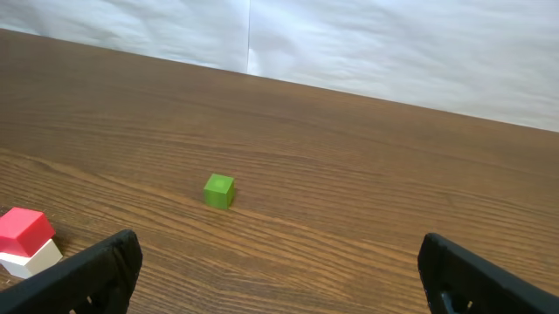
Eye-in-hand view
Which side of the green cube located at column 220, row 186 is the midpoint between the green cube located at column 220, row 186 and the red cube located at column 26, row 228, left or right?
left
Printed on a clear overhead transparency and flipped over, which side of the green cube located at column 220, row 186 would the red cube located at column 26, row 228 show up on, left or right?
right
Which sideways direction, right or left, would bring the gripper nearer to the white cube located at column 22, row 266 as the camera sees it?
left
